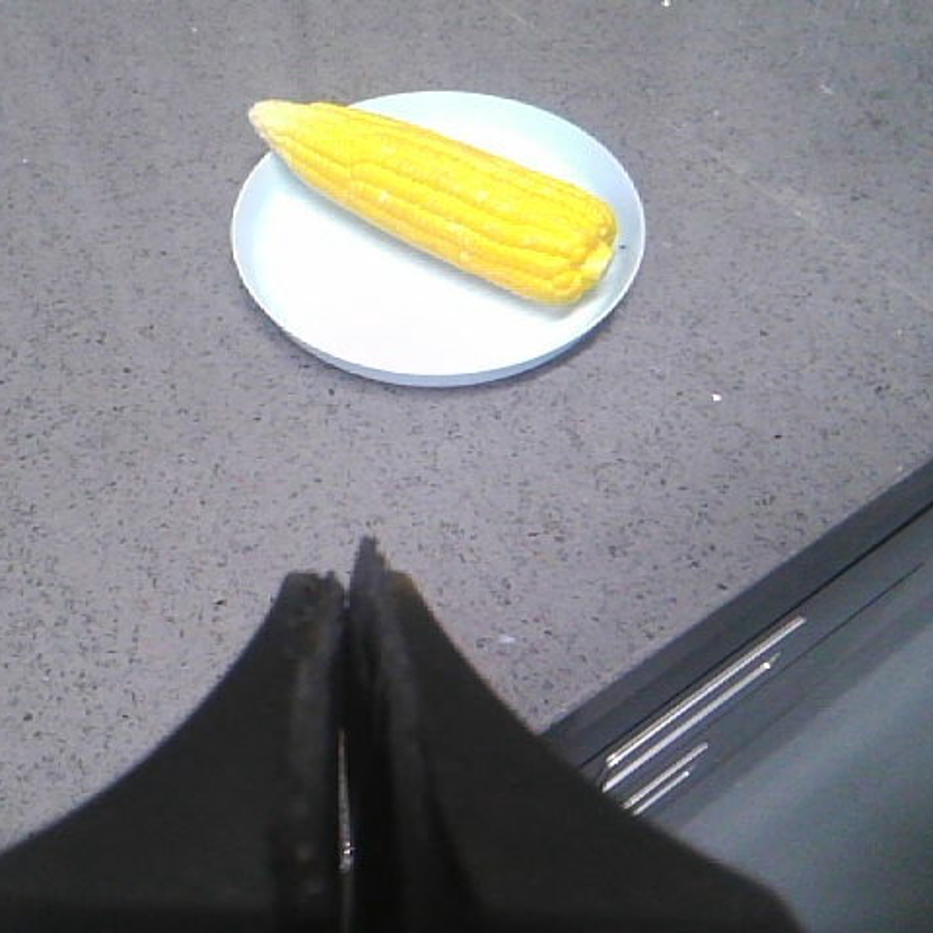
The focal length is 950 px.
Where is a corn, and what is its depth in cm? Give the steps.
Position in the image: (519, 228)
Edges: (407, 242), (448, 139)
Apparent size = √((448 - 407)² + (242 - 139)²) = 111 px
Actual size ≈ 4.6 cm
Distance from the camera = focal length · actual size / apparent size = 950 · 4.6 / 111 = 39.4 cm
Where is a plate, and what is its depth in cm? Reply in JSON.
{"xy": [356, 296], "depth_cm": 41.7}
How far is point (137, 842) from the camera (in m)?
0.06
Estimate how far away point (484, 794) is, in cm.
7.1
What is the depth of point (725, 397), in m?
0.38
